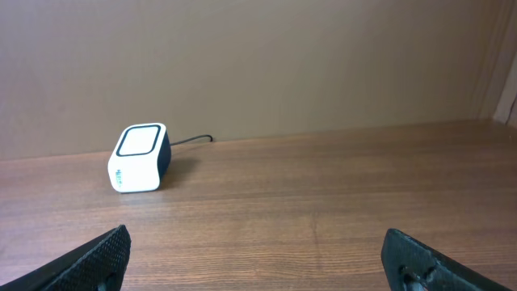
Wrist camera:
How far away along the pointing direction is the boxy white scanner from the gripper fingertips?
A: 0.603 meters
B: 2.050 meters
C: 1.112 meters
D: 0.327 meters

D

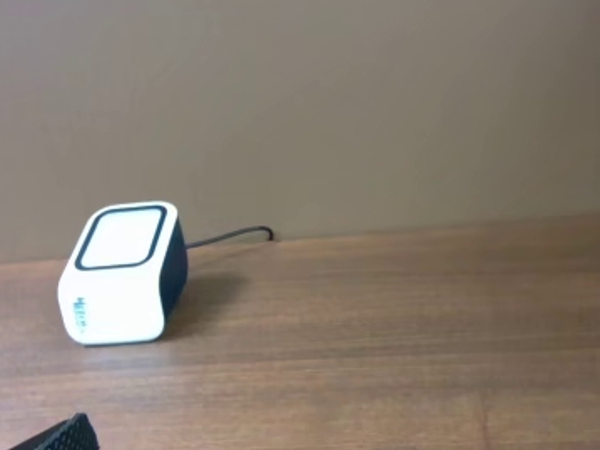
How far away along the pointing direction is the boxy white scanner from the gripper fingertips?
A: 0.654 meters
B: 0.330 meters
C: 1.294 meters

B

